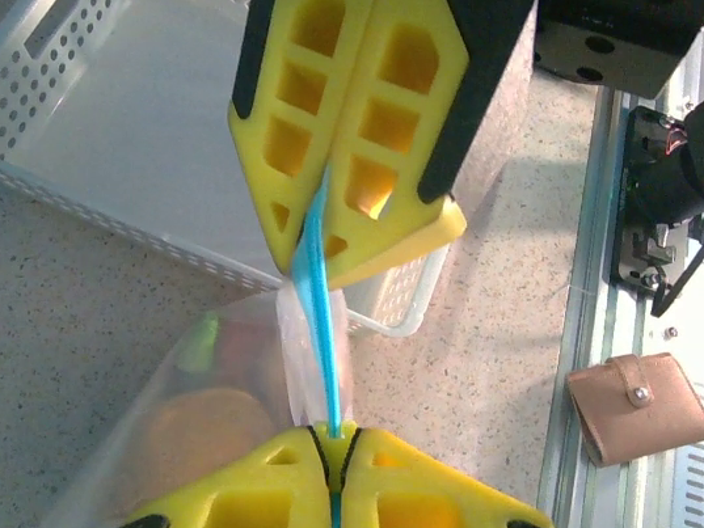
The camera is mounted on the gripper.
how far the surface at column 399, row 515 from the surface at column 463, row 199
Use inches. 2.3
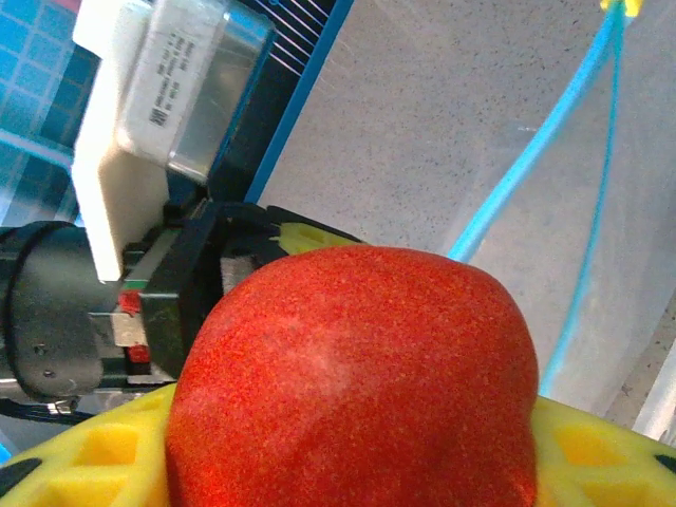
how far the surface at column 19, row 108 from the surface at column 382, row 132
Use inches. 18.6
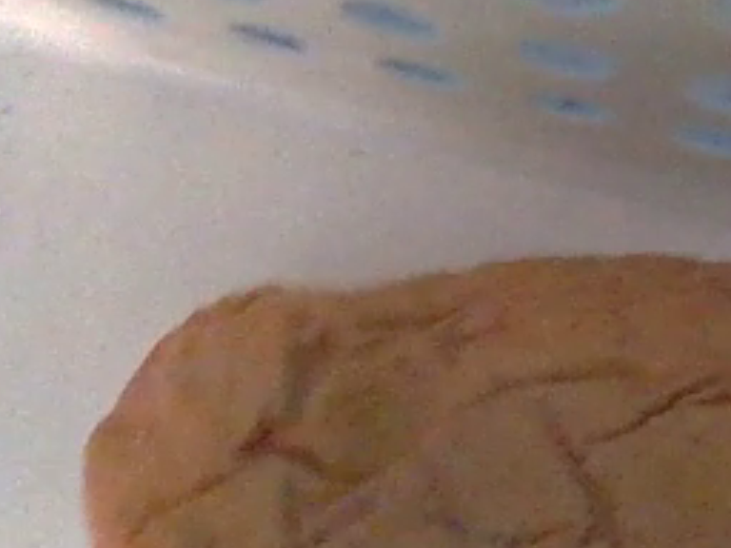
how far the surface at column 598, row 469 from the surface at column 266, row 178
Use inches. 2.4
